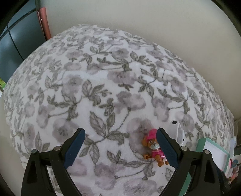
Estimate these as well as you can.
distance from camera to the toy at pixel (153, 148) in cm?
14.7 cm.
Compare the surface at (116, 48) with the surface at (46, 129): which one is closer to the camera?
The surface at (46, 129).
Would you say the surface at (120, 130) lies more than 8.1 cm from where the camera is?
Yes.
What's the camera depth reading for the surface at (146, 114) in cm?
20.1 cm.
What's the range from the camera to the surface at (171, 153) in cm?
6.6 cm.
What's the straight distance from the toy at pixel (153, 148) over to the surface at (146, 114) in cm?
7.9 cm.
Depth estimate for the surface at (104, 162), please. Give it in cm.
15.3 cm.
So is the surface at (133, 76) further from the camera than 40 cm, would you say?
No.
